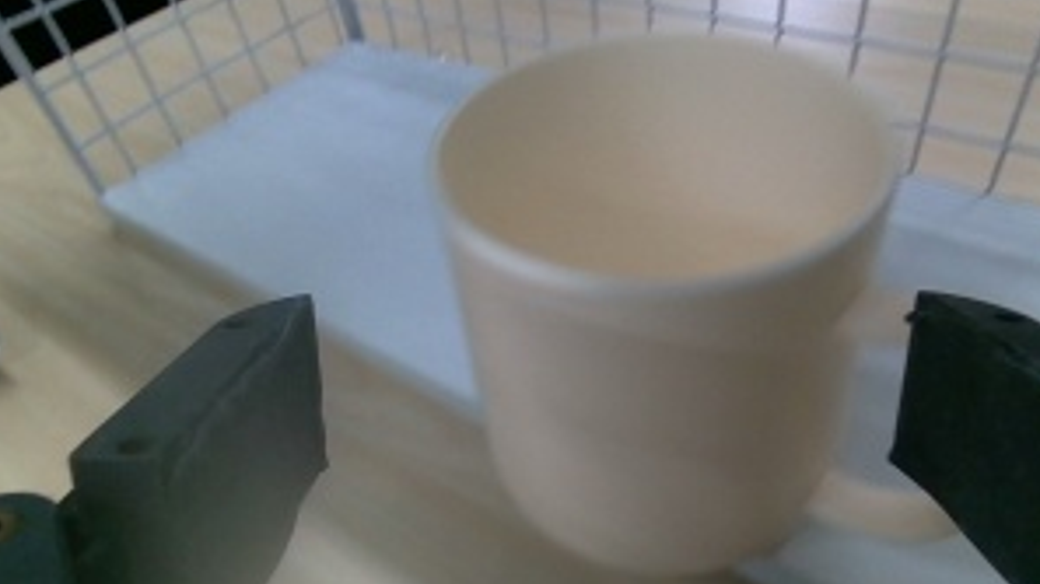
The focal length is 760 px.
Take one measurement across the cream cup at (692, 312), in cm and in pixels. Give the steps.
Physical span ≈ 11.2 cm
Edges: (641, 38), (739, 557)
Apparent span = √((739 - 641)² + (557 - 38)²) = 528 px
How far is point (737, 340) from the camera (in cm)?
12.0
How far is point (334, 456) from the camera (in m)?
0.224
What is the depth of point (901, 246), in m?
0.236
